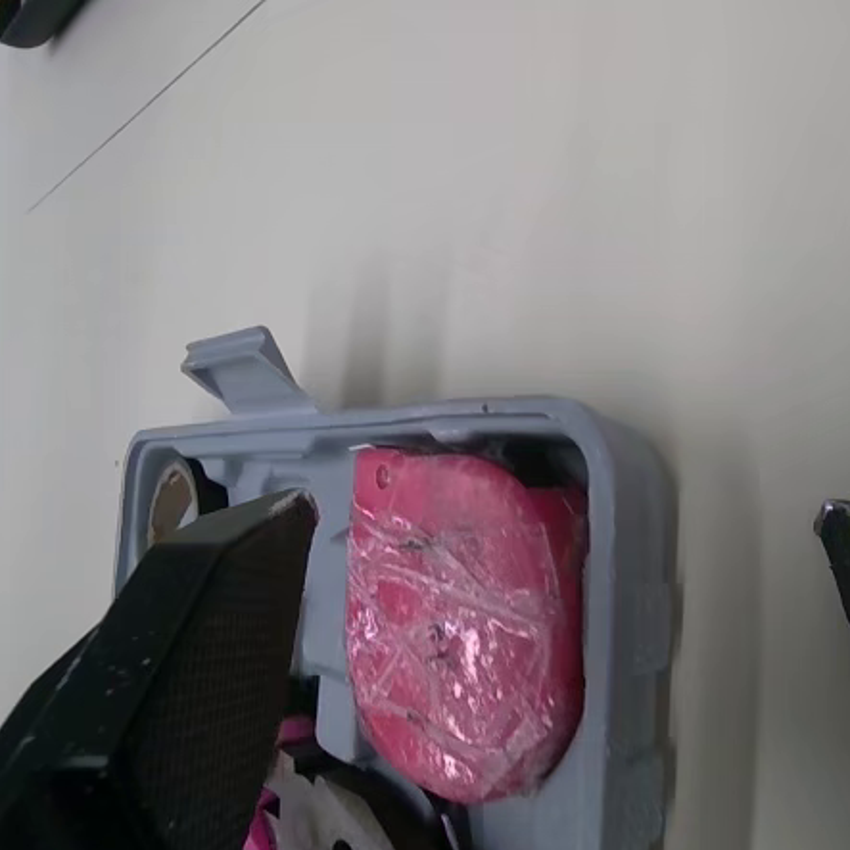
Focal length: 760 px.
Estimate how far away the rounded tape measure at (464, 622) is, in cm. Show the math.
Physical size ≈ 5.4 cm
Edges: (460, 803), (469, 455)
Size in the image = √((469 − 460)² + (803 − 455)²) = 348 px
Distance = focal length × physical size ÷ size in the image = 760 × 5.4 ÷ 348 = 11.8 cm
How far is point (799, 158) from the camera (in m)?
0.105
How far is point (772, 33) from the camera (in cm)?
11.0
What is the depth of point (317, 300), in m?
0.192
